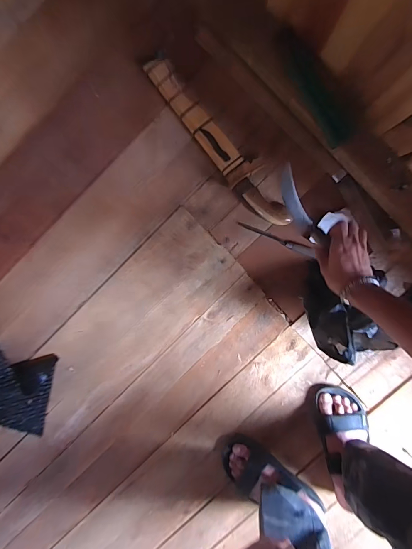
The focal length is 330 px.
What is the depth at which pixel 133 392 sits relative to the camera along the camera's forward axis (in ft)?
2.58

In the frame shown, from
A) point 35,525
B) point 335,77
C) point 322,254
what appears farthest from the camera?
point 35,525

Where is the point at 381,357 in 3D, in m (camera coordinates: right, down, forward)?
(0.402, 0.191, 0.763)

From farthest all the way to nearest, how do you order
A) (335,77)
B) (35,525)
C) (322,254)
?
(35,525) → (335,77) → (322,254)

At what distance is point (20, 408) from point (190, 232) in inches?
23.44

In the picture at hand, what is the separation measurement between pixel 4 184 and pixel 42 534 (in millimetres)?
899

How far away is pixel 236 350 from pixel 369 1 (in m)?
0.67

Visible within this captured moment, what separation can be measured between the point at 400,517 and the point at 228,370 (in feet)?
1.31

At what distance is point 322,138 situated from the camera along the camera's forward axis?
27.94 inches

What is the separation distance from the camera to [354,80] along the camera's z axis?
2.016ft

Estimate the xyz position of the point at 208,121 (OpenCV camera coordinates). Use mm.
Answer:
(5, -335, 728)

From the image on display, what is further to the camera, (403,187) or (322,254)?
(403,187)

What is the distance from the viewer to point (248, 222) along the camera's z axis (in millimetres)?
754

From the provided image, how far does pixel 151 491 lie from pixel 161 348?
0.38 meters

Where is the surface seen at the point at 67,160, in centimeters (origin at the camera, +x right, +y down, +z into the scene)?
(-32.6, -26.9, 78.5)

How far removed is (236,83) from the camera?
71.6 cm

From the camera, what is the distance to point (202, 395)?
797mm

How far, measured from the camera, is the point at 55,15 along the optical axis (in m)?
0.74

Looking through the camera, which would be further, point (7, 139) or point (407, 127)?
point (7, 139)

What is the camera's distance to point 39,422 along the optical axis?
2.700ft

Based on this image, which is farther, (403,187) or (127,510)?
(127,510)

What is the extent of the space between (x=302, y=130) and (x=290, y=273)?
313mm

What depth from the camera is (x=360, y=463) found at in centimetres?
64.7
